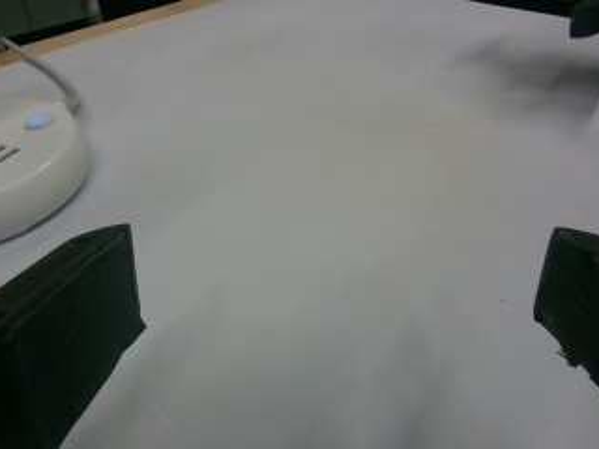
**Question:** So how far away from us is the spot at 420,88 in this picture?
**Answer:** 35.0 cm

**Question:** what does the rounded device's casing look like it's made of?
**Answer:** it looks like smooth, glossy white plastic.

**Question:** Could you estimate how far the spot at 324,236 is from the camera?
**Answer:** 21.6 cm

**Question:** Estimate the real-world distance between the spot at 452,397 and the lit blue button at 38,118.
**Answer:** 26.0 cm

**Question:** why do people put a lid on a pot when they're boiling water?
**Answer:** the lid keeps heat and steam in, so the water boils faster.

**Question:** Please report the distance between the lens and the lit blue button at 38,118.
**Answer:** 23.6 cm

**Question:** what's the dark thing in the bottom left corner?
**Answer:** it looks like one of the gripper's own jaws.

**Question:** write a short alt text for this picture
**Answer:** a gripper's dark jaws open over a mostly bare white surface, with part of a white device at the left.

